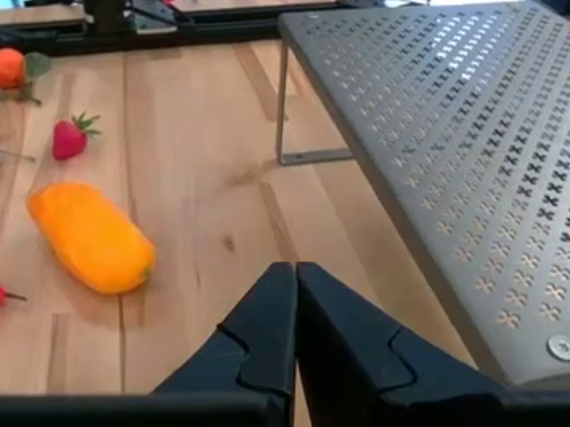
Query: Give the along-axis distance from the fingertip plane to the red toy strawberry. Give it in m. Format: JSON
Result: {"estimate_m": 0.369}
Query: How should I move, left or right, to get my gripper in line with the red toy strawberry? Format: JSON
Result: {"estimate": "left"}
